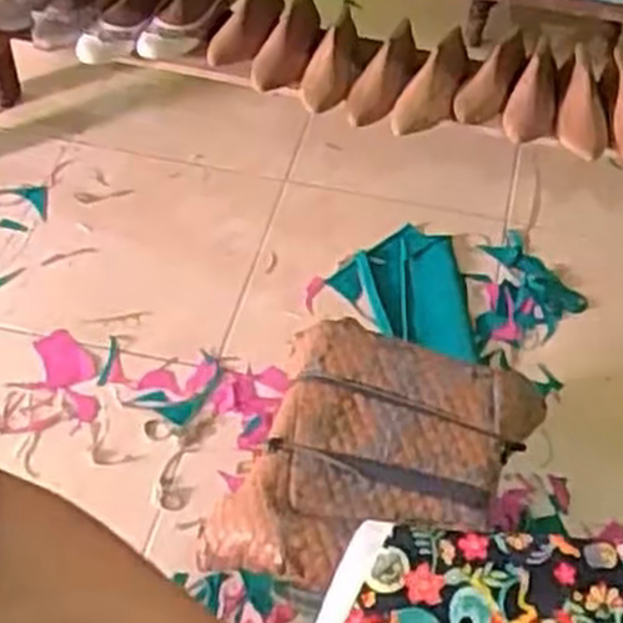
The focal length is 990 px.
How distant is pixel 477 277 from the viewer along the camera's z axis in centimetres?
166.9

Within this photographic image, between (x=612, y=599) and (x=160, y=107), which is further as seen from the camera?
(x=160, y=107)

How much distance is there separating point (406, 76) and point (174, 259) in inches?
19.48

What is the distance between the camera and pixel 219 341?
5.279 feet

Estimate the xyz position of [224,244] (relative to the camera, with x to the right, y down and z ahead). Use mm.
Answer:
(-145, -118, 1713)

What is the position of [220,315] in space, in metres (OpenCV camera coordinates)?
(-0.142, 0.001, 1.635)

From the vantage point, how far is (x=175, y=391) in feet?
5.11

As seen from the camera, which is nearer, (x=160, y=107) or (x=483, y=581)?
(x=483, y=581)

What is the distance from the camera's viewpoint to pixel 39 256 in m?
1.73

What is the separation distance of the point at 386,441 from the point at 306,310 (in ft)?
1.56

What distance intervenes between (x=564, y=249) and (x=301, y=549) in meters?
0.80

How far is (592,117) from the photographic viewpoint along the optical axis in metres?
1.51

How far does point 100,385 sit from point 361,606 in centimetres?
102.2

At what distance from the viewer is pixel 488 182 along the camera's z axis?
1.77 meters

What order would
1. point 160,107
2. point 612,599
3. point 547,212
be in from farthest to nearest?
point 160,107 → point 547,212 → point 612,599

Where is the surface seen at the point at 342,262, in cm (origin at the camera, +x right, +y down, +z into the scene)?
(5.4, -8.5, 168.5)

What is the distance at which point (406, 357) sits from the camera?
1267mm

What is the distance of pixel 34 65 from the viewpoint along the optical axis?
6.301ft

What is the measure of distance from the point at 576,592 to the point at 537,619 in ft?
0.10

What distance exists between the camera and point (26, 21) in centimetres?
165.3

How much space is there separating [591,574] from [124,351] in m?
1.09

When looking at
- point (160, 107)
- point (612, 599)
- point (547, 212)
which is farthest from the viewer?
point (160, 107)
